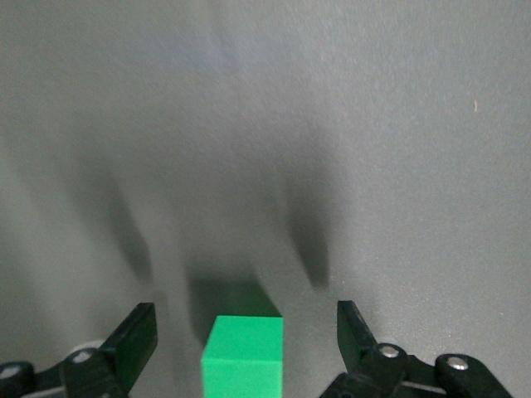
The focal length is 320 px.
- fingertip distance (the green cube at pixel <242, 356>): 1in
